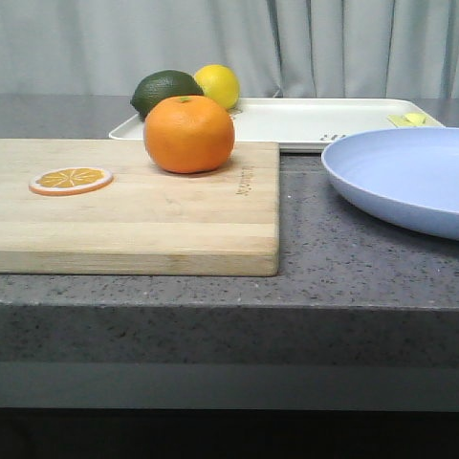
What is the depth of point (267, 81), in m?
0.830
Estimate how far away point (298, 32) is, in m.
0.781
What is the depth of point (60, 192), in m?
0.334
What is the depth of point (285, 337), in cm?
25.0
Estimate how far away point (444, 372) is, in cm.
28.3
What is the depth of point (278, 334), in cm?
24.9
